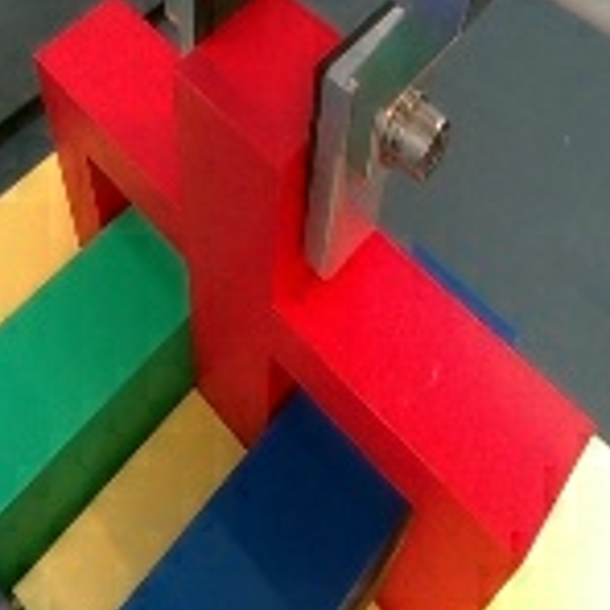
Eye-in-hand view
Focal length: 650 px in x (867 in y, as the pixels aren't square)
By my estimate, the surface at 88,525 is 18.2 cm from the camera.
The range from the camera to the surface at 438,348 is 14.1 cm.
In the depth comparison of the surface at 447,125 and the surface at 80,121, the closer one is the surface at 447,125.
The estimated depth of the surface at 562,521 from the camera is 19.8 cm.
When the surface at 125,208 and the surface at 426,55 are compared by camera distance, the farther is the surface at 125,208.
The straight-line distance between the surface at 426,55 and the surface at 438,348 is 4.9 cm.
